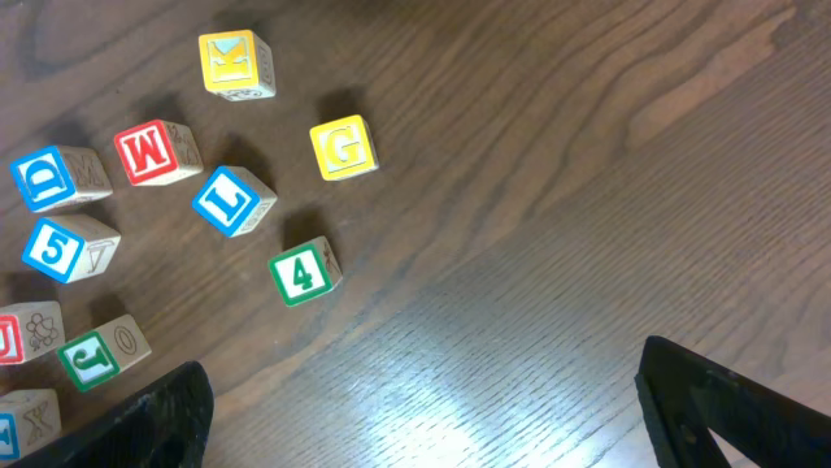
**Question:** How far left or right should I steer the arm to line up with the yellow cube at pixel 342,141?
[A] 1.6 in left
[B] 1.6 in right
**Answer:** A

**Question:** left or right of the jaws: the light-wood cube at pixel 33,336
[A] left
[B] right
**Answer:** A

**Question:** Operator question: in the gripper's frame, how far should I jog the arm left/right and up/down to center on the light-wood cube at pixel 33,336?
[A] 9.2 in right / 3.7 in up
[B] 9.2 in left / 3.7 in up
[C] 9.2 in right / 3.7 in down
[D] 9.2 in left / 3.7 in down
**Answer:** D

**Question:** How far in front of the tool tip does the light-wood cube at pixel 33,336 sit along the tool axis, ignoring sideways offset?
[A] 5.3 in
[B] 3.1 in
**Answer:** A

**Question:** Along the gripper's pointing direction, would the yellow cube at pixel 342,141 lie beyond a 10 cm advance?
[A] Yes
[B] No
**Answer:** A

